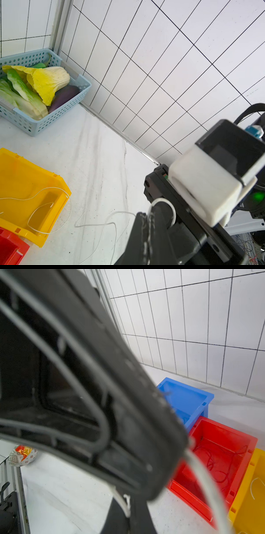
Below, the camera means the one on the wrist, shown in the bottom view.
Is the point at (121, 310) nearer the camera than the point at (189, 522), or is it the reverse? -> I'd say the point at (189, 522).
the depth at the point at (33, 469) (inches)? -> Estimated at 22.1 inches.
Work out how far the point at (224, 303) is from the camera's viewpoint. Measure in inches. -> 15.1 inches, roughly.
What's the camera depth reading for the point at (62, 504) (inches)? -> I'd say 17.2 inches.
Which sits in front relative to the camera, the point at (17, 505) or the point at (109, 512)? -> Pretty sure it's the point at (109, 512).
